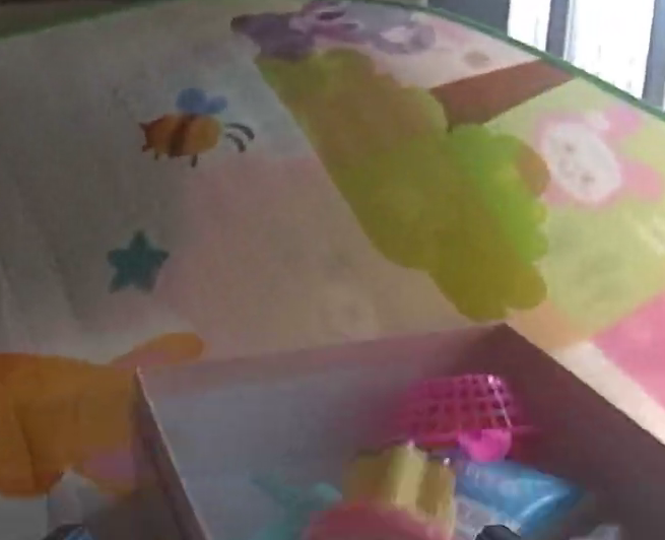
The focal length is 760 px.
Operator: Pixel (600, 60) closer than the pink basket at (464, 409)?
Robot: No.
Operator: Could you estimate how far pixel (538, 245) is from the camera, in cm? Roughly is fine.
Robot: Roughly 54cm from the viewpoint.
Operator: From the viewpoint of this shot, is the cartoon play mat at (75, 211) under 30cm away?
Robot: No.
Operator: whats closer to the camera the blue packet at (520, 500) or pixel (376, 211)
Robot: That's the blue packet at (520, 500).
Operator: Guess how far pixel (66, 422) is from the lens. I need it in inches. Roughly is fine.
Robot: I'd estimate 16in.
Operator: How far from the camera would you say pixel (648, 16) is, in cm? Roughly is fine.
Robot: I'd estimate 278cm.
